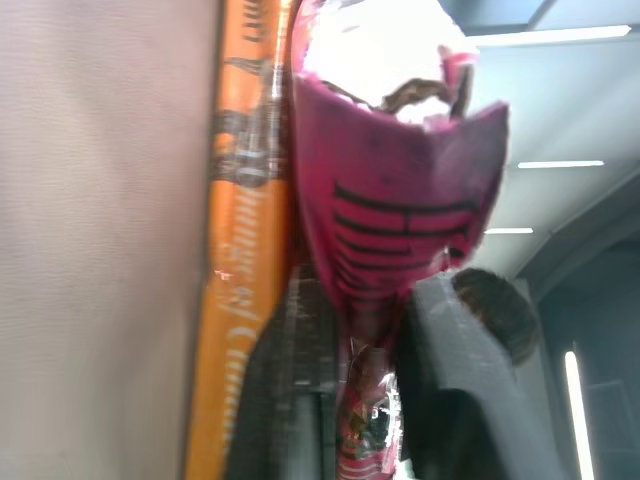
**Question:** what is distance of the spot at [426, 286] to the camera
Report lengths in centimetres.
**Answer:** 7.0 cm

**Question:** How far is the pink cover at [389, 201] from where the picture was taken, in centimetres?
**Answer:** 5.8 cm

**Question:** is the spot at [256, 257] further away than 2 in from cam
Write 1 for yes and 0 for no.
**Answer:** 1

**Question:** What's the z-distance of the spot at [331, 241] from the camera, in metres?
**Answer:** 0.065 m

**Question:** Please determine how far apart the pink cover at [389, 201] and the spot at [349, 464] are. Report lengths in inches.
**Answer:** 3.2 in

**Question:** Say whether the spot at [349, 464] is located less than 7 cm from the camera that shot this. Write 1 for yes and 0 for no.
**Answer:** 0

